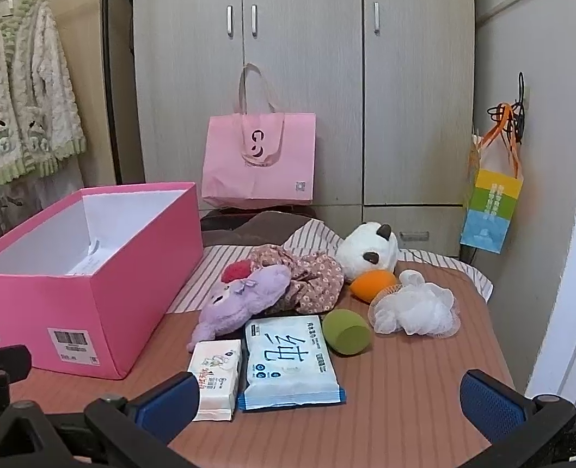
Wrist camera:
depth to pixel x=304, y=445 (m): 0.267
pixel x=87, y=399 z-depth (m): 0.315
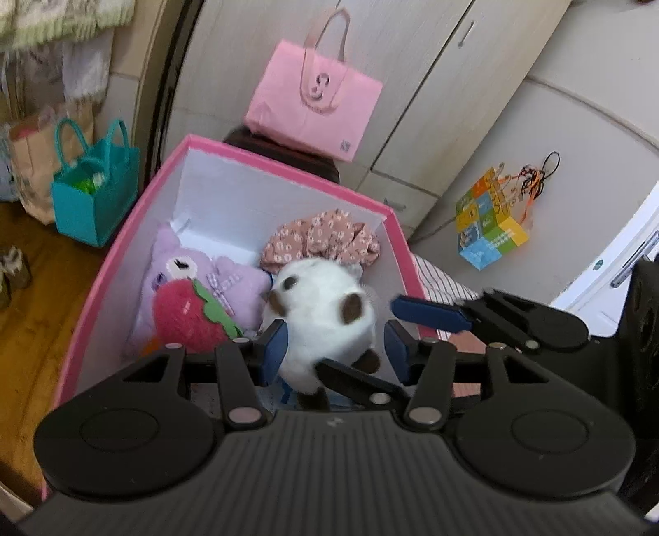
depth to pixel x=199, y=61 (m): 0.694
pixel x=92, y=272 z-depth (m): 0.803
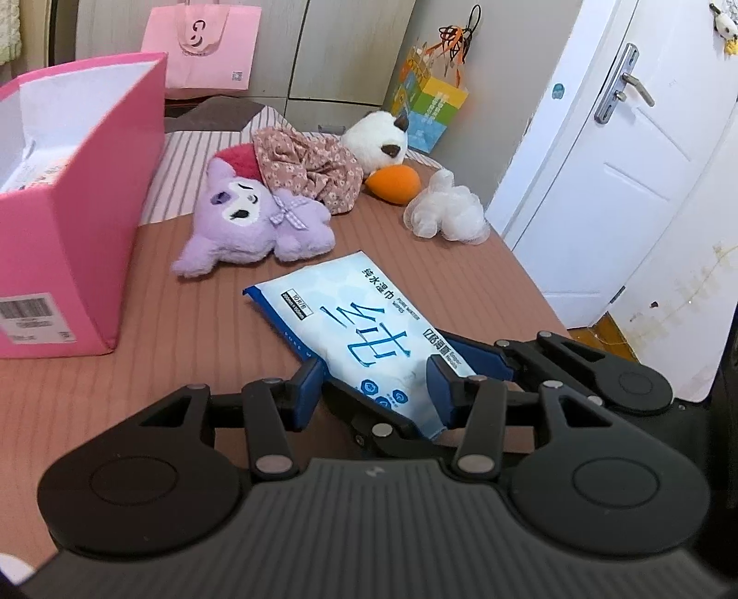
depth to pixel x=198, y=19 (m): 0.602
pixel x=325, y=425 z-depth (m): 0.167
